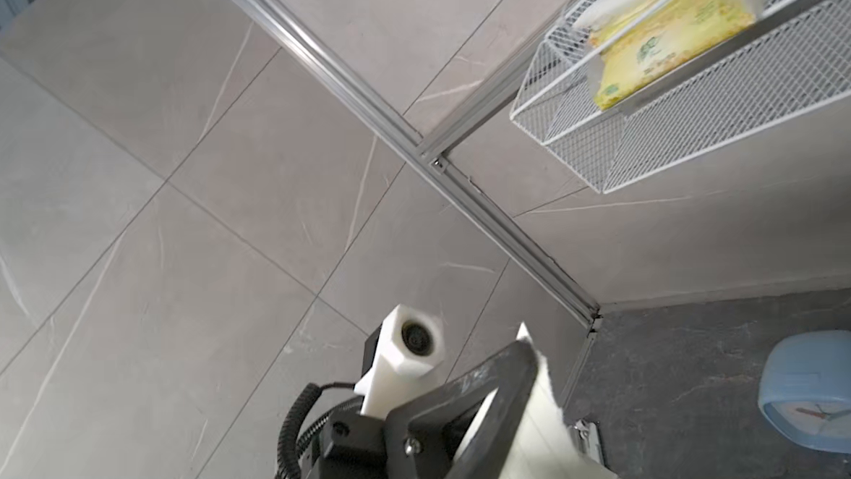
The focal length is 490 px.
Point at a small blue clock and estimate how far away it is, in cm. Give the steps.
Pixel: (831, 383)
Opposite edges: (828, 451), (837, 330)
Apparent size = sqrt((837 - 828)**2 + (451 - 330)**2) = 121 px
Real size ~ 10.7 cm
Depth = focal length * real size / apparent size = 490 * 10.7 / 121 = 43.3 cm
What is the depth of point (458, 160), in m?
0.813
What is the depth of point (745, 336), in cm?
61.5
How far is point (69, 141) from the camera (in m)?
0.625
